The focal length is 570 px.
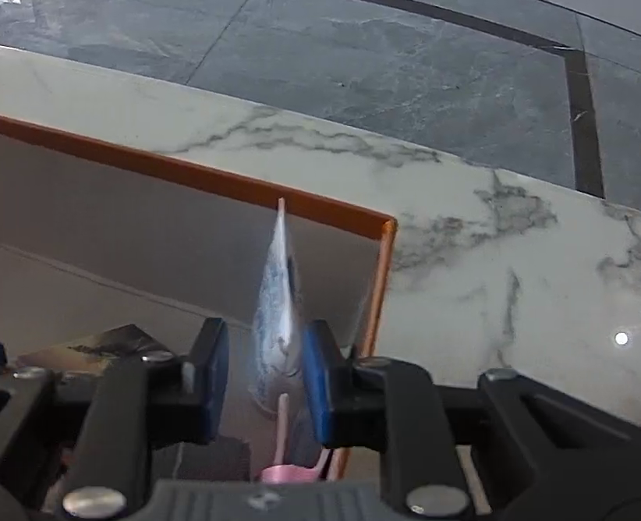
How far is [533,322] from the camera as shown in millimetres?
336

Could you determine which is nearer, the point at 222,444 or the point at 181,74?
the point at 222,444

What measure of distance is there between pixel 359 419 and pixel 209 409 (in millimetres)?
24

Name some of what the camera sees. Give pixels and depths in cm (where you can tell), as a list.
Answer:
- marble counter [590,293]: 35.2 cm
- tube [278,293]

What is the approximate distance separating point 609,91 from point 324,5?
68.7 cm

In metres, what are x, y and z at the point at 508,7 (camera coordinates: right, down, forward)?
(0.489, -0.623, 1.326)

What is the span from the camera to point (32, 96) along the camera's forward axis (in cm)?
40.4

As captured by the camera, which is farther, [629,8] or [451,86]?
[629,8]

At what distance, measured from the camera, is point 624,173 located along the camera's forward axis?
40.51 inches

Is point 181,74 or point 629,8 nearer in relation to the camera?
point 181,74

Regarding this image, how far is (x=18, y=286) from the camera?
0.306 meters

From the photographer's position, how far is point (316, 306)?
25.4 cm

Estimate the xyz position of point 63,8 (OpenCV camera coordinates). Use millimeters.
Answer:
(-586, -573, 1159)

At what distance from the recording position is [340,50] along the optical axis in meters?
1.144

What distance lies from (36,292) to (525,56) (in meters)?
1.199

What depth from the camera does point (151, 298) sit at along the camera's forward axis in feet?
1.025

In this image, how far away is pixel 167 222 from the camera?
9.89 inches

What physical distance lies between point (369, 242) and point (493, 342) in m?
0.141
